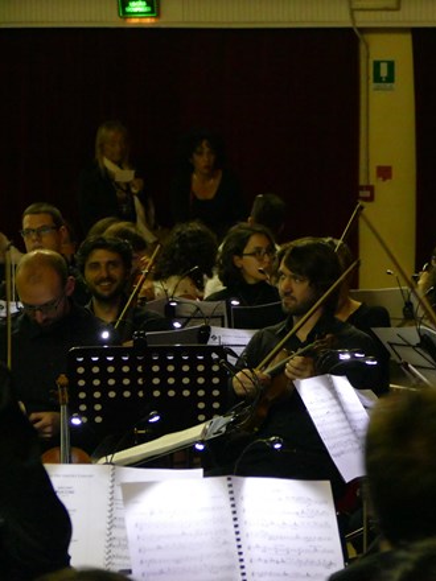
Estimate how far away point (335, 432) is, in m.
6.84
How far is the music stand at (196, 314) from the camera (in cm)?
1005.7
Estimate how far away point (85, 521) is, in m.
5.22
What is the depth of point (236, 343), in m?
9.08
